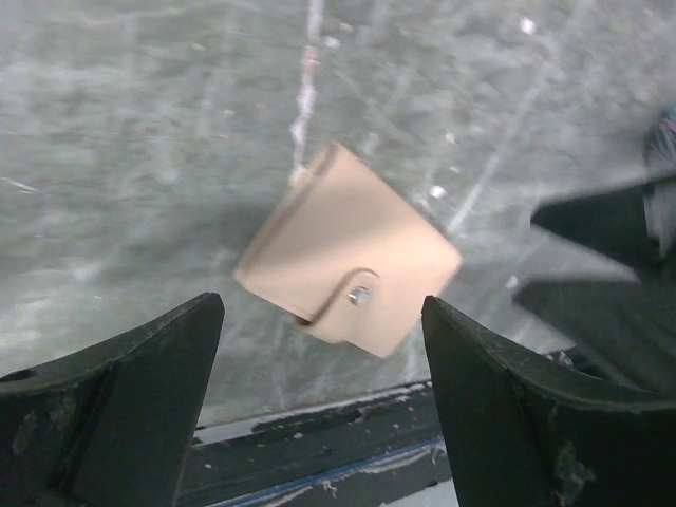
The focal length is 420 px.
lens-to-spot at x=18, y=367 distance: 16.7cm.
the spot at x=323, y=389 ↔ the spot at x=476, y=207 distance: 14.2cm.
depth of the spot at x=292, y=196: 18.7cm.
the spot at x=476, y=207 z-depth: 24.6cm.
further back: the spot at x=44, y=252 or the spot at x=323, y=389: The spot at x=323, y=389.
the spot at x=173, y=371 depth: 11.0cm.
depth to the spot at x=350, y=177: 19.1cm.
